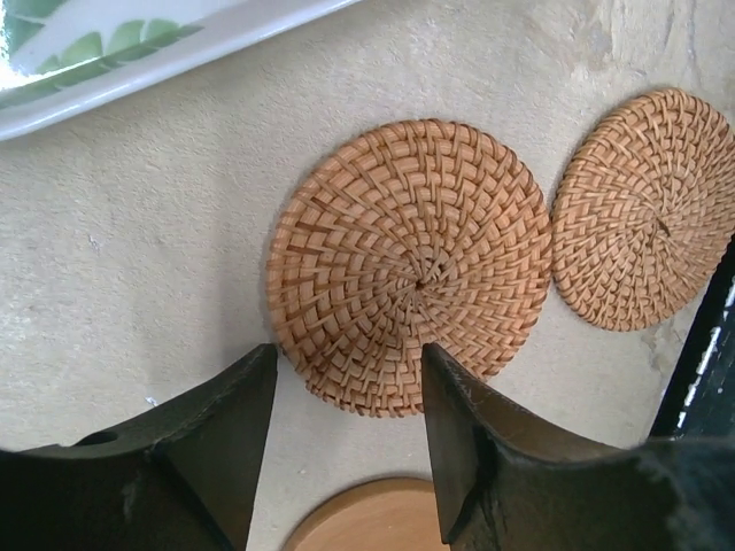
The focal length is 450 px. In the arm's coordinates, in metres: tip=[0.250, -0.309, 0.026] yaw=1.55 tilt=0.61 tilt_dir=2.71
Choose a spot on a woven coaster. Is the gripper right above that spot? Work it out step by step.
Woven coaster: pixel (419, 270)
Spot straight below the gripper: (344, 346)
Error right in the picture ≈ 0.027 m
Error up in the picture ≈ 0.026 m
Picture right, in the arm's axes = (cos(yaw), sin(yaw)) = (cos(1.55), sin(1.55)) = (0.021, 1.000)
Picture up, in the arm's axes = (-sin(yaw), cos(yaw)) = (-1.000, 0.021)
Move = error right × picture right + error up × picture up = 0.027 × (0.021, 1.000) + 0.026 × (-1.000, 0.021) = (-0.025, 0.028) m
Target = tip + move = (0.250, -0.309) + (-0.025, 0.028) = (0.225, -0.281) m
Length of the move = √((-0.025)² + 0.028²) = 0.038 m
Lined up (within 0.02 m)? 0.038 ≥ 0.02, so no
